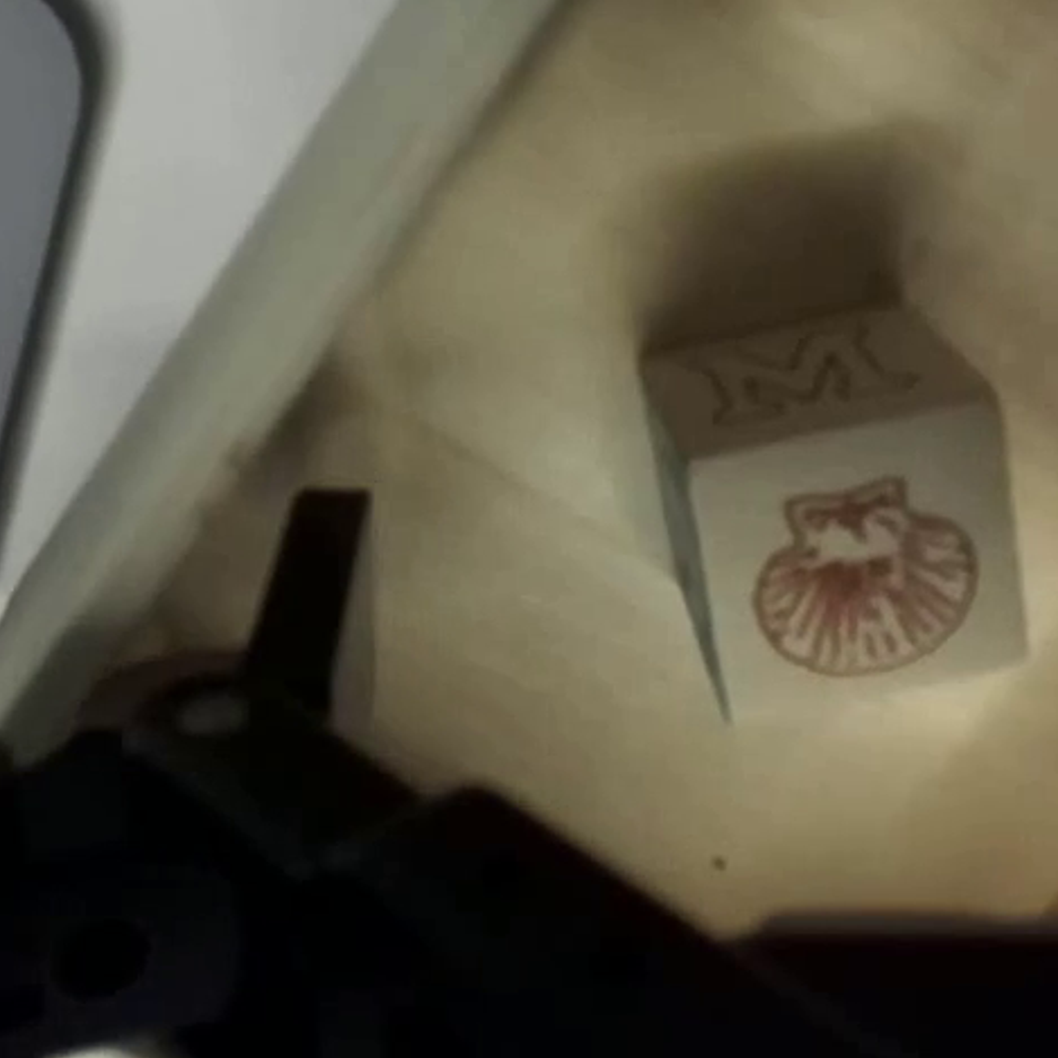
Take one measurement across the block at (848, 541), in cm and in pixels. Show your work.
Physical size ≈ 3.9 cm
Edge pixels: (804, 322), (879, 696)
Apparent size = sqrt((879 - 804)^2 + (696 - 322)^2) = 381 px
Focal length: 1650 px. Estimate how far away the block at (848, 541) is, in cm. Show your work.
Depth = focal length * physical size / apparent size = 1650 * 3.9 / 381 = 16.9 cm
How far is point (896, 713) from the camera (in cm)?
19.7
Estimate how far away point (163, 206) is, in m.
0.171
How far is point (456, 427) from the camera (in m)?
0.181
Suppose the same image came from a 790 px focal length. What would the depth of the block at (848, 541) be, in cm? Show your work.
Depth = focal length * physical size / apparent size = 790 * 3.9 / 381 = 8.1 cm
